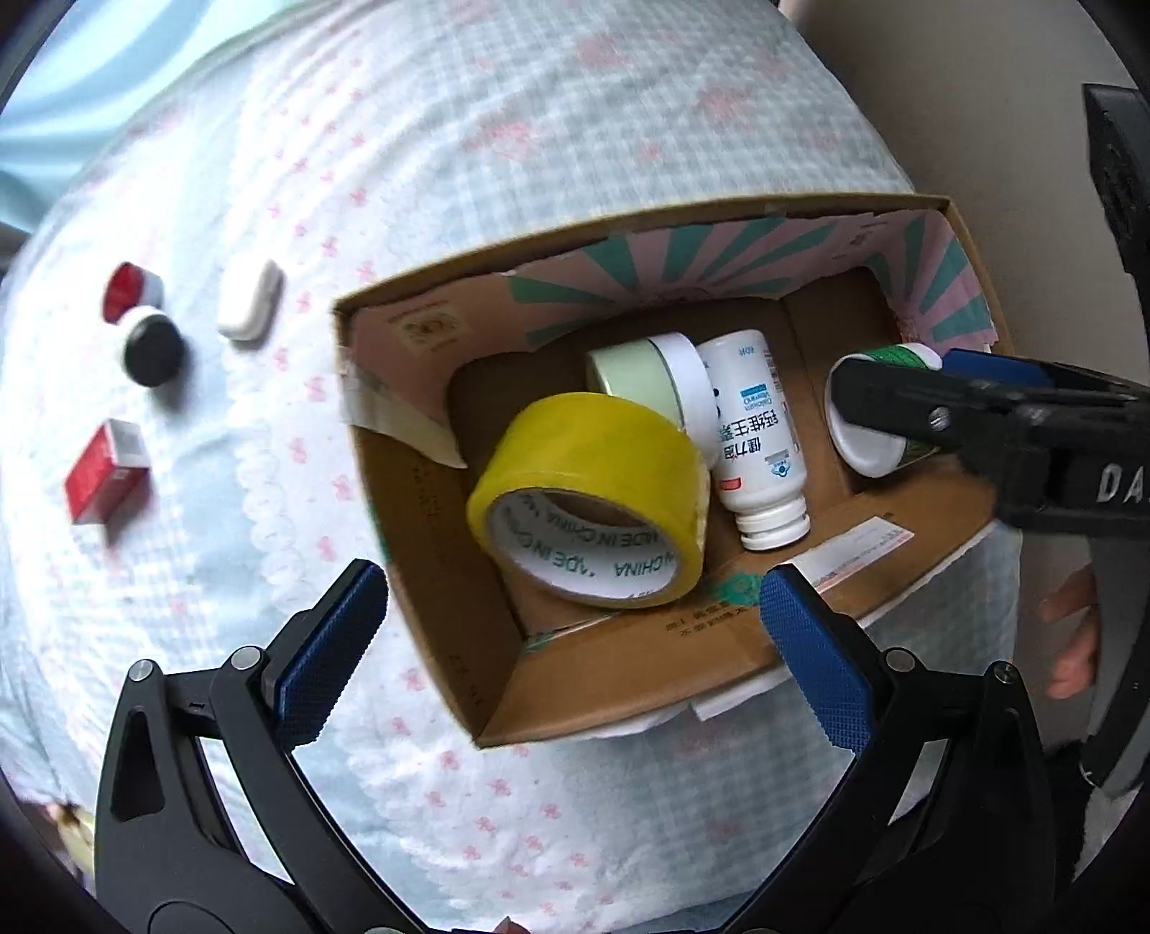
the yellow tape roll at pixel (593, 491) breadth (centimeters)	8
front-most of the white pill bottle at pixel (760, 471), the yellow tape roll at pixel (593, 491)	yellow tape roll
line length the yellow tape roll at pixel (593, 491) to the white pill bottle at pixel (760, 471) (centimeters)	9
